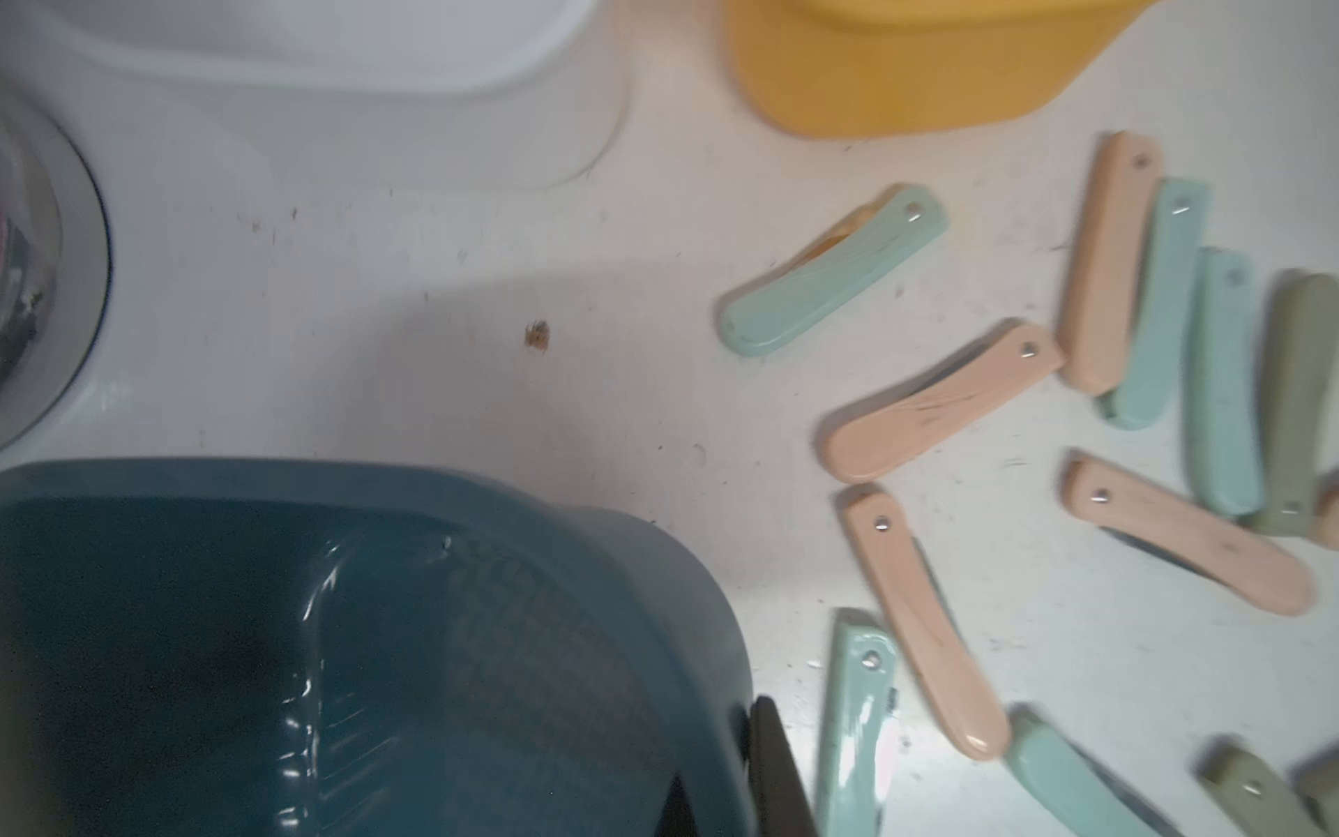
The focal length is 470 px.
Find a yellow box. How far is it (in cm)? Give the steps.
Pixel: (848, 68)
Opposite edges: (736, 68), (1082, 68)
Apparent span = 1082 - 736 = 346 px
Actual span: about 11.2 cm
Depth = focal length * actual span / apparent span = 470 * 11.2 / 346 = 15.2 cm
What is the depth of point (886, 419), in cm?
18.1
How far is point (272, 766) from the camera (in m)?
0.14
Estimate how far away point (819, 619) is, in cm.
17.9
